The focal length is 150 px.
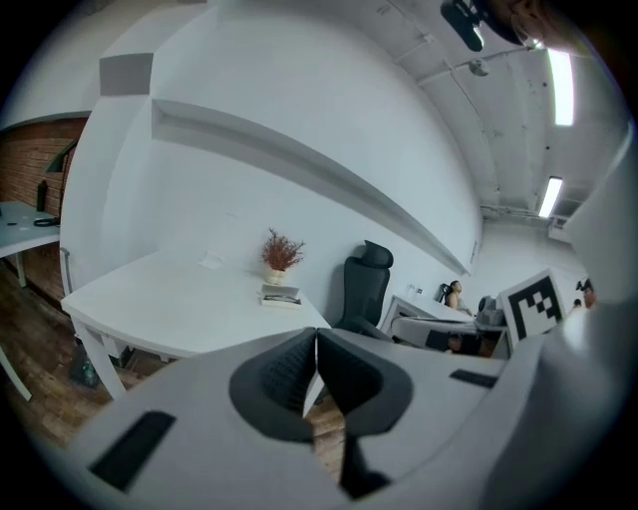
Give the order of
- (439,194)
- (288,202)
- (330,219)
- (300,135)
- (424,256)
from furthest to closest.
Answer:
1. (424,256)
2. (439,194)
3. (330,219)
4. (288,202)
5. (300,135)

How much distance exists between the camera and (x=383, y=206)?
1.09 metres

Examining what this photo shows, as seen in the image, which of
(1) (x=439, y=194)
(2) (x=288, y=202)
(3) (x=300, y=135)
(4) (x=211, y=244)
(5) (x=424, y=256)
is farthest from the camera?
(5) (x=424, y=256)

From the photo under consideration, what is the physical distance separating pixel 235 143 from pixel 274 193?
1.055ft

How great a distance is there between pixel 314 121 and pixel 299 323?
880mm

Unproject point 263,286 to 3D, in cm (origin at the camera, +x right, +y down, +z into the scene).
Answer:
(-21.3, 12.0, 55.1)

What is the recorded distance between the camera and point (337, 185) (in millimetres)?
876

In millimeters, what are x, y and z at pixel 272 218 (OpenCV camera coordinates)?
(-244, -192, 757)

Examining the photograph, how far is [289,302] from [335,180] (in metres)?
0.74

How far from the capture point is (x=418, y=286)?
64.38 inches

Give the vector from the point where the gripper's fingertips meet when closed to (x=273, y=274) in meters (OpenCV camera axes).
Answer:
(-0.227, 0.040, 0.594)

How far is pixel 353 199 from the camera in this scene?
0.95 meters

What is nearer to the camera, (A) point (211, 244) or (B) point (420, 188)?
(A) point (211, 244)

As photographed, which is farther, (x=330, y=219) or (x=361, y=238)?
(x=361, y=238)

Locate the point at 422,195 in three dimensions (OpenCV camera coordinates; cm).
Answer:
(87.4, -50.6, 108.3)

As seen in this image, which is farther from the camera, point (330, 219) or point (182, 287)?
point (330, 219)

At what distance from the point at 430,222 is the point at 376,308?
0.95 m

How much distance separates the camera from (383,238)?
116.1cm

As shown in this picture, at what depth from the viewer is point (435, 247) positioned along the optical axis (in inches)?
65.45

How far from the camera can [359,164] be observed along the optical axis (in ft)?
2.46

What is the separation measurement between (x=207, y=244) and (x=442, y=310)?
2.08 metres

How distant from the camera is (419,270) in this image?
1.56 metres

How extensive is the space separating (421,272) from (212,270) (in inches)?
78.16

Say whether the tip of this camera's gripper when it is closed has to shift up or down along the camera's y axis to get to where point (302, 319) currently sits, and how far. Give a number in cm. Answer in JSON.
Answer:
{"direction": "down", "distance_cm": 16.9}

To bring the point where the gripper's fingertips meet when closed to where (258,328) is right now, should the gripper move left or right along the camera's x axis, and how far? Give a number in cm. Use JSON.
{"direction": "left", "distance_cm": 17.4}

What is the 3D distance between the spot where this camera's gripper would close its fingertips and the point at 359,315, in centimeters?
98.6

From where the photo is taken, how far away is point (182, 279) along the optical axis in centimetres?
42.7
